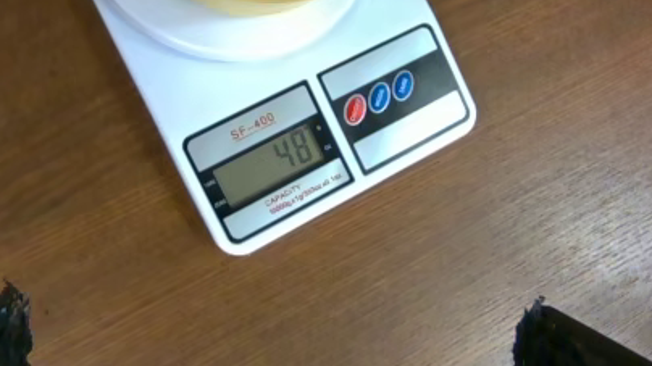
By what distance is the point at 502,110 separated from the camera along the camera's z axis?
304 mm

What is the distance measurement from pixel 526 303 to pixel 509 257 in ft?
0.088

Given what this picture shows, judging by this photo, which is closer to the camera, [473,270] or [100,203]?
[100,203]

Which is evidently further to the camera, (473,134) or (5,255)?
(473,134)

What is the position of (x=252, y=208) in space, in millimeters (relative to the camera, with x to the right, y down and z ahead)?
(-35, 12, 249)

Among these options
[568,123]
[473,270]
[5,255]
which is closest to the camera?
[5,255]

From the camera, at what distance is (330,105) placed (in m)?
0.259

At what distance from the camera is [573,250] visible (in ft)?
1.012

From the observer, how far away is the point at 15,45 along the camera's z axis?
243mm

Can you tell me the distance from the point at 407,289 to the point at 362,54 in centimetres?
12.4

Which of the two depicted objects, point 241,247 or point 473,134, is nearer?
point 241,247

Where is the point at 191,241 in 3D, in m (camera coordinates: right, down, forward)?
(-0.067, 0.029, 0.258)

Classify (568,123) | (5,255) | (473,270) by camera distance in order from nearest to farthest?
(5,255) < (473,270) < (568,123)

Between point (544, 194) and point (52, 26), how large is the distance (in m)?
0.280

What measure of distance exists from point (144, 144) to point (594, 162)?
0.831 ft

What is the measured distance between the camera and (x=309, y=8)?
0.237m

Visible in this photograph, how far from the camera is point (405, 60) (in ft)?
0.883

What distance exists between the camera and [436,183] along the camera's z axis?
291 mm

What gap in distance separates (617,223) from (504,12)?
0.453 ft

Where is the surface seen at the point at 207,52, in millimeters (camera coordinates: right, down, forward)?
(-55, -60, 234)

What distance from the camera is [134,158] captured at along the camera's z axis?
0.832 ft

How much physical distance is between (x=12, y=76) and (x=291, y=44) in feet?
0.454

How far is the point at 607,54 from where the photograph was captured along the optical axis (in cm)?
32.4
